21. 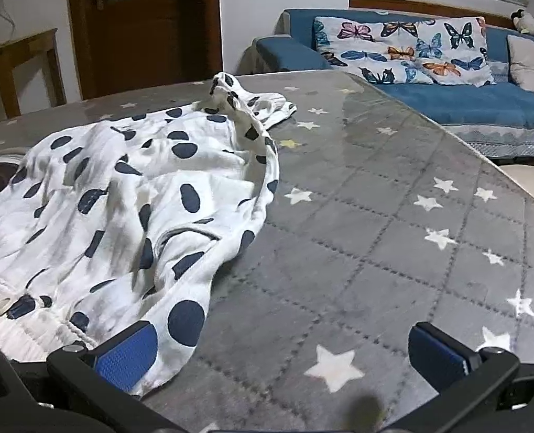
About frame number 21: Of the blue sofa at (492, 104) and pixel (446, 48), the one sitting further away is pixel (446, 48).
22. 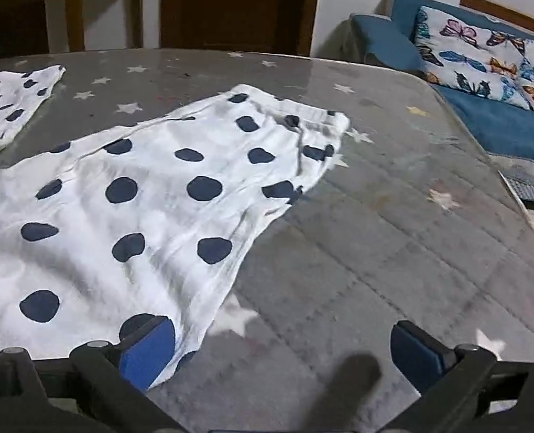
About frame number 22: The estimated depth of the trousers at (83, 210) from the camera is 21 centimeters.
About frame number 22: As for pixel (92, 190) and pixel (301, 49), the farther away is pixel (301, 49).
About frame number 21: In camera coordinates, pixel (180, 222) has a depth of 23 centimeters.
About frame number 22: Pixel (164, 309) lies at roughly 17 centimeters from the camera.
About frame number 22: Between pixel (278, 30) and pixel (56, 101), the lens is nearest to pixel (56, 101).
